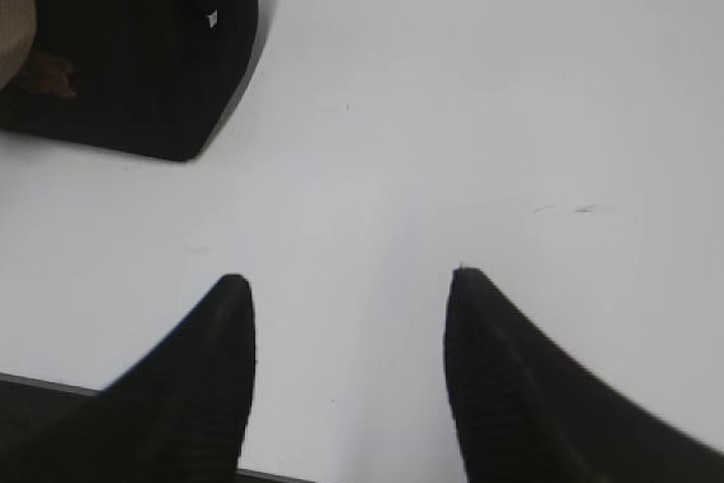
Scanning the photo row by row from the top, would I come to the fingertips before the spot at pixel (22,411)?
yes
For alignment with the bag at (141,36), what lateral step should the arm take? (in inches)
4.5 inches to the left
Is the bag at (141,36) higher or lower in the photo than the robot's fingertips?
higher
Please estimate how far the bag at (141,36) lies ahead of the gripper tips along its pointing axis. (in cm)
approx. 26.3 centimetres
